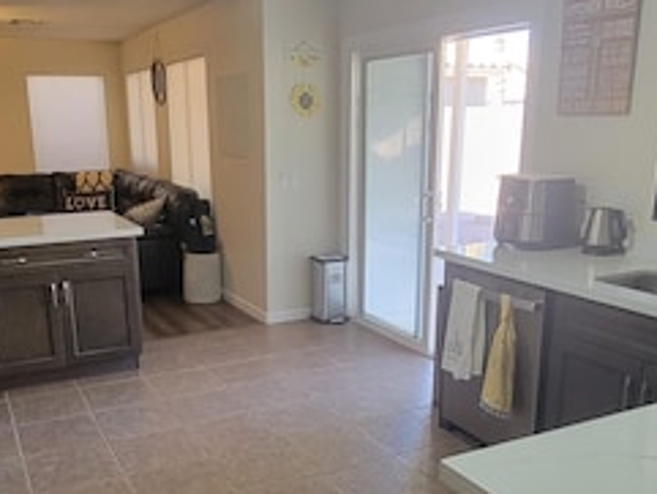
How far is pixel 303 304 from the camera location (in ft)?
17.8

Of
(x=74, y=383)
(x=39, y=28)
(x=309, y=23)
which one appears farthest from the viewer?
(x=39, y=28)

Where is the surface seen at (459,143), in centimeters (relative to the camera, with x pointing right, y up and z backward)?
(77, 60, -447)

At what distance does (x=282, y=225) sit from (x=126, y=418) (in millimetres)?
2049

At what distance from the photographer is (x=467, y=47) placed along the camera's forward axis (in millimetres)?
4323

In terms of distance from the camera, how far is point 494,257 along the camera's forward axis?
3.14 meters

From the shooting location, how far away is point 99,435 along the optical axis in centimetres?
340

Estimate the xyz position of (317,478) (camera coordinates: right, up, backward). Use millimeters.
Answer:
(-53, -991, -2991)

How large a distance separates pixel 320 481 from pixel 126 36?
6848 millimetres

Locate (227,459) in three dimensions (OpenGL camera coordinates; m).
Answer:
(-0.46, -0.96, -3.15)

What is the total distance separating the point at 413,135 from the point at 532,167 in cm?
121

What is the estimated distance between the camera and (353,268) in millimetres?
5317

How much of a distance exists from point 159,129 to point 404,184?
143 inches

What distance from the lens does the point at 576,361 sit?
2.70 metres

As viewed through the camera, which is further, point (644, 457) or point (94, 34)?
point (94, 34)

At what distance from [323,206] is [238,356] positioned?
1.38 meters

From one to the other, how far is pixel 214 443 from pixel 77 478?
0.64 meters

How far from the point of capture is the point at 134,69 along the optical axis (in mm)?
8315

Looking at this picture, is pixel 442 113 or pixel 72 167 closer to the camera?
pixel 442 113

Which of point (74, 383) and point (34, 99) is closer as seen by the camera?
point (74, 383)

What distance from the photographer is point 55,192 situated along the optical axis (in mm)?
8622

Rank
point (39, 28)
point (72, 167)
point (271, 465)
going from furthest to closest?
1. point (72, 167)
2. point (39, 28)
3. point (271, 465)

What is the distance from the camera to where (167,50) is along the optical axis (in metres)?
6.97
